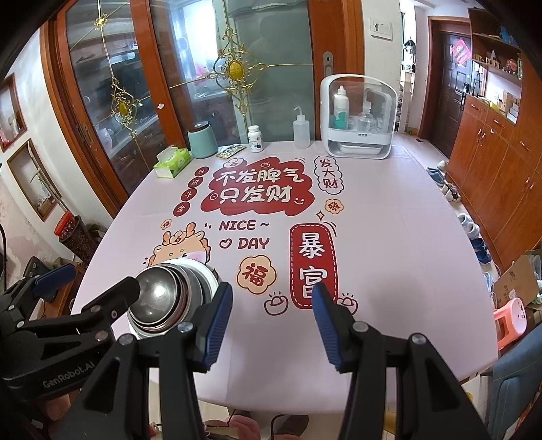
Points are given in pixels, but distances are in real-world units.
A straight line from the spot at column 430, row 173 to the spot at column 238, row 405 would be 2522 millimeters long.
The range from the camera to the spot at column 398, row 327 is 302 millimeters.
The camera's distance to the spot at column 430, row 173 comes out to 1726 millimeters.
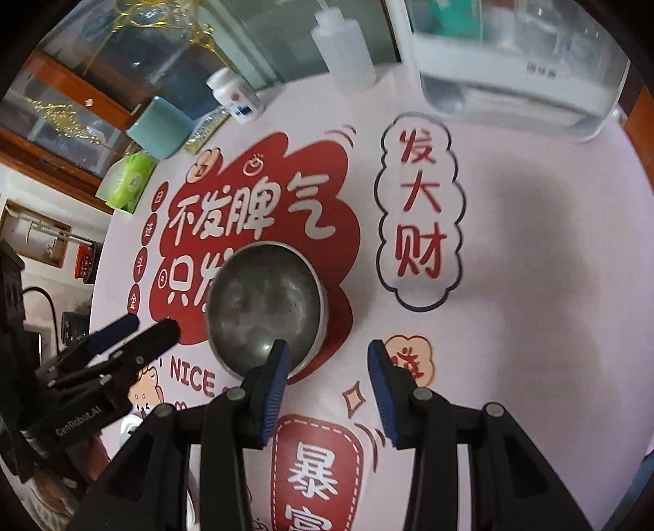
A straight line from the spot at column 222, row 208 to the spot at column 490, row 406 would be 338 millimeters long.
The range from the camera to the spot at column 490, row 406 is 66 millimeters.
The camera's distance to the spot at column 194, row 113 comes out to 423 millimeters.
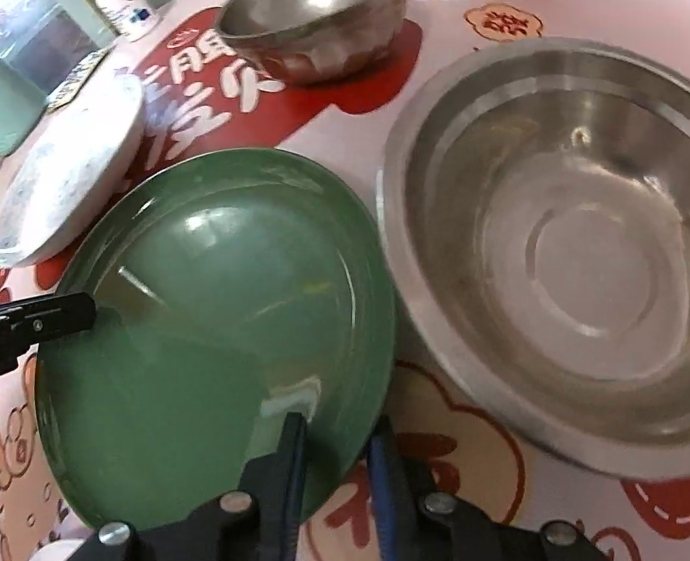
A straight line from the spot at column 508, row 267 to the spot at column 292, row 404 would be 91 millimeters long.
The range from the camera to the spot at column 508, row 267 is 137 millimeters.
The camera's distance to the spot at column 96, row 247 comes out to 178 millimeters.
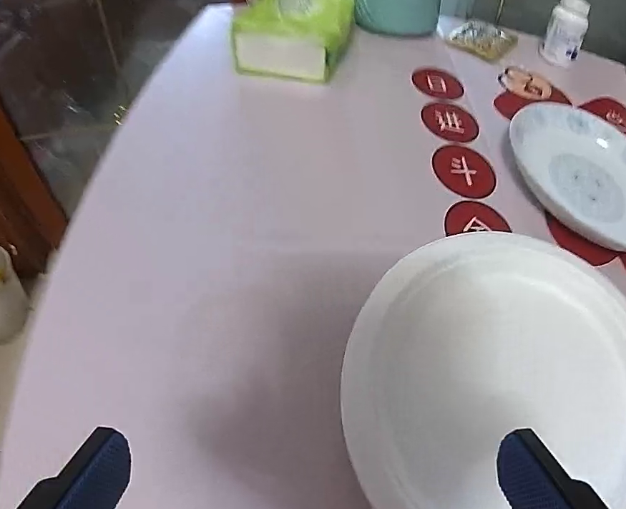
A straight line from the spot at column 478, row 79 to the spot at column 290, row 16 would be 216 millimeters long.
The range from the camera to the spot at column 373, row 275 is 290 millimeters.
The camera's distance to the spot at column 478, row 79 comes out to 447 millimeters.
